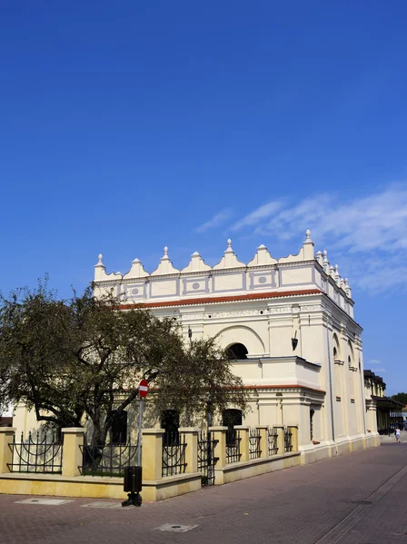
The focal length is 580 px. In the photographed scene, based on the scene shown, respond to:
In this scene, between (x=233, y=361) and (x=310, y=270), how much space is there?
7.64m

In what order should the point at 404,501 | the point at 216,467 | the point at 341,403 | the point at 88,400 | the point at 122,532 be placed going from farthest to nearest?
1. the point at 341,403
2. the point at 88,400
3. the point at 216,467
4. the point at 404,501
5. the point at 122,532

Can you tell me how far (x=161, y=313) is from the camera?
123 ft

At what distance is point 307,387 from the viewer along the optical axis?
30.8m

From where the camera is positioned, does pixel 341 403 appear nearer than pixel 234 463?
No

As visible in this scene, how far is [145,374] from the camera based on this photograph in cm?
2300

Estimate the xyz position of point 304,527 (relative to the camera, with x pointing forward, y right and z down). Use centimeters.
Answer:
(1182, 206, 520)

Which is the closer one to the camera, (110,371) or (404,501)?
(404,501)

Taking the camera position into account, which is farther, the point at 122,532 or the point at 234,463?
the point at 234,463

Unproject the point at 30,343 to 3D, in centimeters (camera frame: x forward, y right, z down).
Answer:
(2040, -608, 252)

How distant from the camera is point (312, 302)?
34.6 m

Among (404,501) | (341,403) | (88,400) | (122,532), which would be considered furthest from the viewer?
(341,403)

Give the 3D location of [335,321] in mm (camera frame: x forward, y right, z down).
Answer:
(38934, 8862, 3295)

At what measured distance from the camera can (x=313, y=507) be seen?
14.5 meters

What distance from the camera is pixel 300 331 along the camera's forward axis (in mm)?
34965

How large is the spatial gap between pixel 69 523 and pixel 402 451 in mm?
32186

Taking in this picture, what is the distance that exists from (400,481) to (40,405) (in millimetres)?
13374

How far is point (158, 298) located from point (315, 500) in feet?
77.6

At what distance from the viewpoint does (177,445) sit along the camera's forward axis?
57.9 feet

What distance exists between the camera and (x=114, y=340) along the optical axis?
2186 cm

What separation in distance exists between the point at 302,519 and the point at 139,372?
13651 millimetres

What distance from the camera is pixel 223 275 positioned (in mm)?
36937

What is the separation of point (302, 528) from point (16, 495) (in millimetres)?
8740
